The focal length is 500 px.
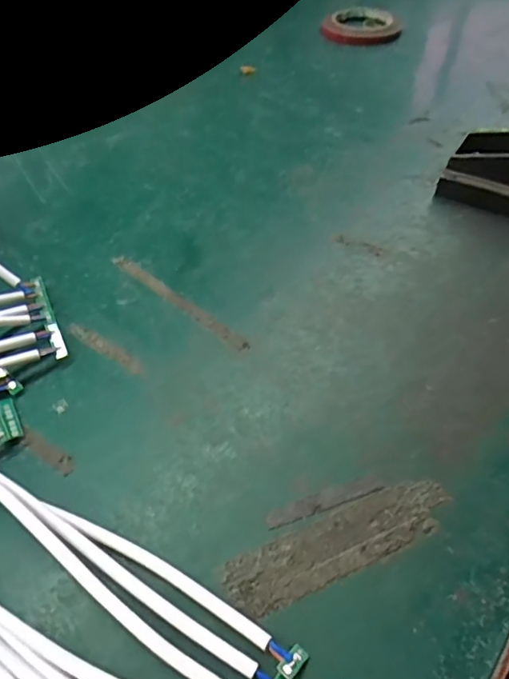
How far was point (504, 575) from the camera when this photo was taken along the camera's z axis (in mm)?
237

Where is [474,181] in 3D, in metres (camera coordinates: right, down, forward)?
(0.185, -0.133, 0.422)

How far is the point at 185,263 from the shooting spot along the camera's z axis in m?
0.382

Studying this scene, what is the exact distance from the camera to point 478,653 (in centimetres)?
21.8

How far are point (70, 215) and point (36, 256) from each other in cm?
5.4

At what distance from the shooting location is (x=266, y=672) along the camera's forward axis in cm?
21.0

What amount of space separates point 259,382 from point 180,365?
0.169 feet

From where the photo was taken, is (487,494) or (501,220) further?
(501,220)

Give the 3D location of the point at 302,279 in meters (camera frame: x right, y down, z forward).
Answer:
(0.036, -0.045, 0.376)

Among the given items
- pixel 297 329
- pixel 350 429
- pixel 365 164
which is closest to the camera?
pixel 350 429

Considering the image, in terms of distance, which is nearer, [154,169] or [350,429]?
[350,429]

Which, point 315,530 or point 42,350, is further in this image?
point 42,350

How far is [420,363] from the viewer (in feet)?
1.048

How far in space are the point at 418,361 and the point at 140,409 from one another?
0.574 feet

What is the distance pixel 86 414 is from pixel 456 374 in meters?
0.226

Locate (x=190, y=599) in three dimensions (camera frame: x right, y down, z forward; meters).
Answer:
(-0.029, 0.117, 0.228)

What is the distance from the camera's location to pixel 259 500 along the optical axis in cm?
26.1

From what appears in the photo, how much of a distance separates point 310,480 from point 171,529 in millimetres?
76

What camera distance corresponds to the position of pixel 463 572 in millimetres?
239

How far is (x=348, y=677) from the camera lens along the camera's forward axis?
0.695 ft

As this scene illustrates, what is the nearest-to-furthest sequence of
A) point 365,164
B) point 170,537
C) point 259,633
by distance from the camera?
1. point 259,633
2. point 170,537
3. point 365,164

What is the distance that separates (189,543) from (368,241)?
266mm

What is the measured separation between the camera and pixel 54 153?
0.495m
